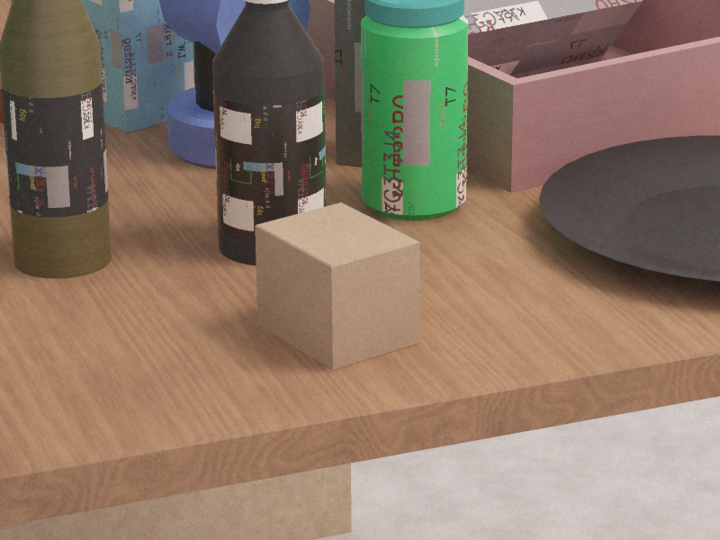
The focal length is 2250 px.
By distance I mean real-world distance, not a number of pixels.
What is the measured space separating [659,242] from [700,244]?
25 mm

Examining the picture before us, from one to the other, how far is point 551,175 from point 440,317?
23.2cm

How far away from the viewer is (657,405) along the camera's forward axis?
4.127 feet

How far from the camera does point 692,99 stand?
60.88 inches

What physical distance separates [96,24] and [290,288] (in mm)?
415

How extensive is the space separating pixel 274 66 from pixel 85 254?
163mm

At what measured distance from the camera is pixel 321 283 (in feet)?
4.020

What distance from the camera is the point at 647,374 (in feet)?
4.093

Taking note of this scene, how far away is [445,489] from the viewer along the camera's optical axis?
2944 mm

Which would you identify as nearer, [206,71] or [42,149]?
[42,149]

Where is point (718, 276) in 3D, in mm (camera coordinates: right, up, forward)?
(210, -4, 1316)

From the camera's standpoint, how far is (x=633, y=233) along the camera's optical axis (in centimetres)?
141.0

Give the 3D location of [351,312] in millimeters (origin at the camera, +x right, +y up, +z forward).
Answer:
(-5, -23, 1232)

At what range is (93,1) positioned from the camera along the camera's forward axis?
159.1cm

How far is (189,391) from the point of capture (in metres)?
1.215

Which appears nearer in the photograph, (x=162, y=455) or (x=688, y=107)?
(x=162, y=455)
